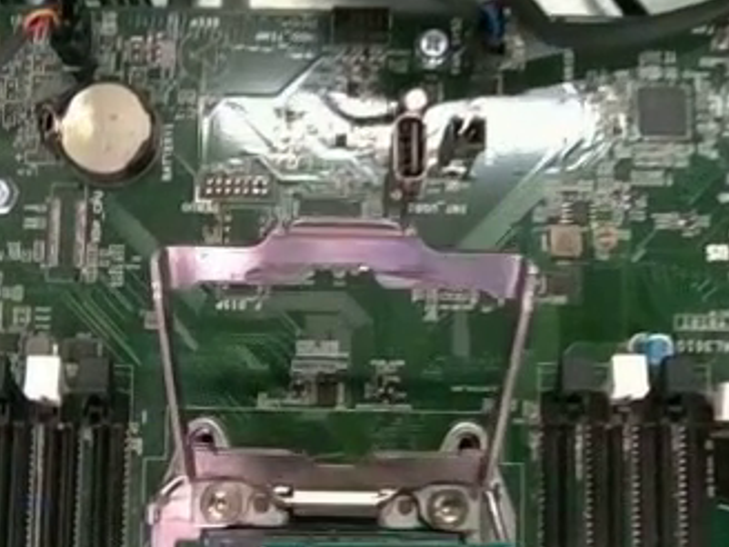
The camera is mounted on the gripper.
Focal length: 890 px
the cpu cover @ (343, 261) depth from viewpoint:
0.18 m
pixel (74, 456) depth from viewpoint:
0.18 m
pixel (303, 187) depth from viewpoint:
0.19 m
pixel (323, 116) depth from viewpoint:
0.20 m
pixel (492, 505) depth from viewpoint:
0.18 m
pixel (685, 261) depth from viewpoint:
0.20 m
